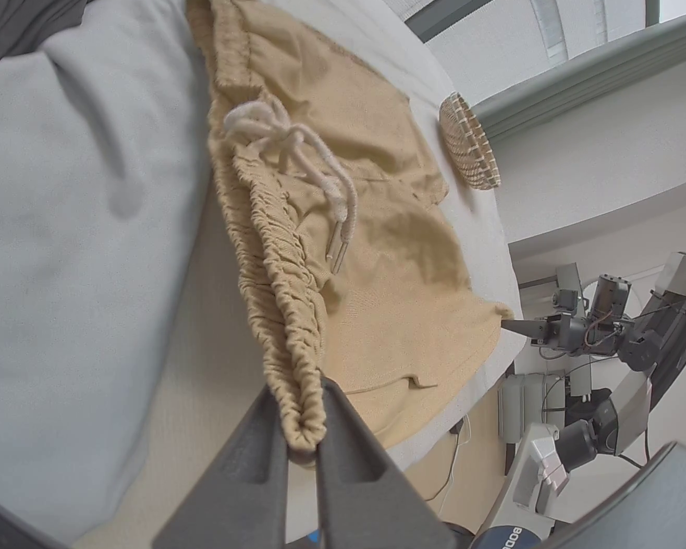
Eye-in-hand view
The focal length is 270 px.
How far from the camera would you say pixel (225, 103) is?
The camera is 0.127 m from pixel (225, 103).
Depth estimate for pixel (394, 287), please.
About 0.285 m from the camera.
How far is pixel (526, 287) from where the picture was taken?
I'd estimate 2.154 m.
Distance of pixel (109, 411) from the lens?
The depth is 0.076 m.
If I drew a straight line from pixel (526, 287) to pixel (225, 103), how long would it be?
Around 2.629 m.
